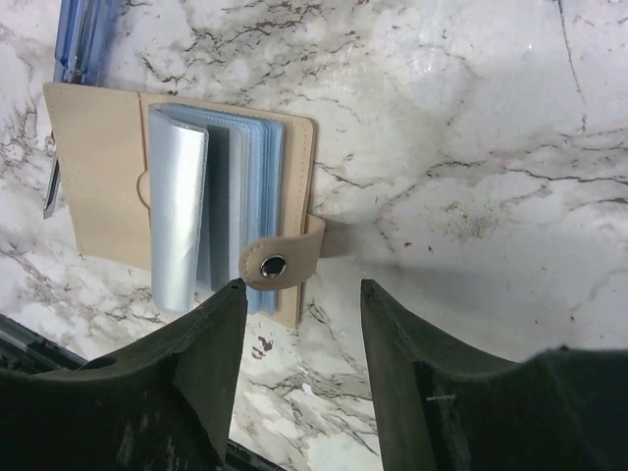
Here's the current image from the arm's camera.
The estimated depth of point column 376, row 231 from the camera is 0.158 meters.
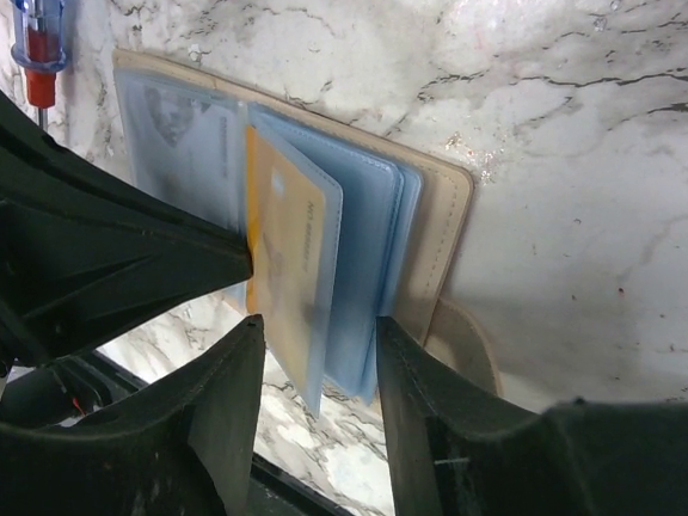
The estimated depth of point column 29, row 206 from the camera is 0.136 meters.
